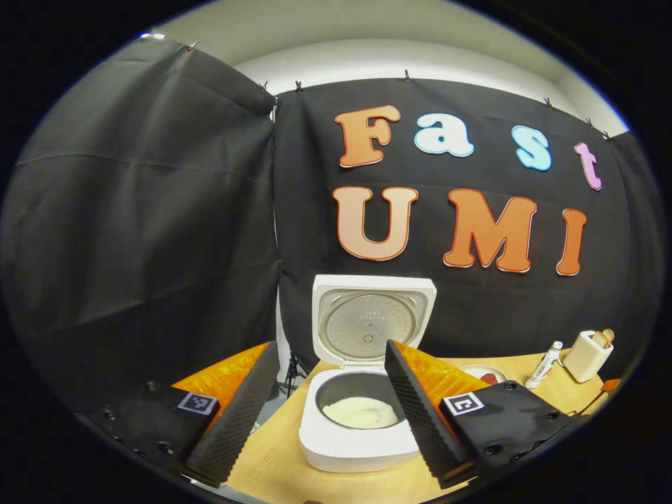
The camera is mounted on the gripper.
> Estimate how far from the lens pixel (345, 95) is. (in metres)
I'd estimate 0.795 metres.
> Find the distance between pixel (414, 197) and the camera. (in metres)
Depth: 0.755 metres.
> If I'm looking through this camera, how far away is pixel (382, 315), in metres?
Approximately 0.422 metres.
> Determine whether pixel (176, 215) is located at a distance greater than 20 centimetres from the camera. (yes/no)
yes
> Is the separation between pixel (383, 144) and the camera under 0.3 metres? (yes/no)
no
